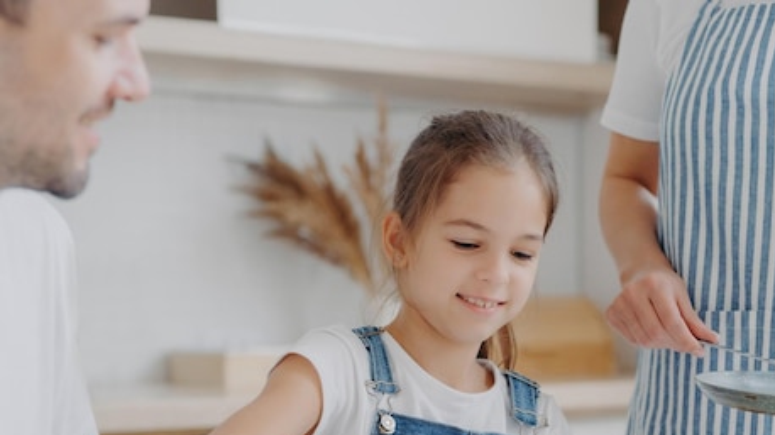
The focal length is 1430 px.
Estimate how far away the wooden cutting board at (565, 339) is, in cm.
314.5
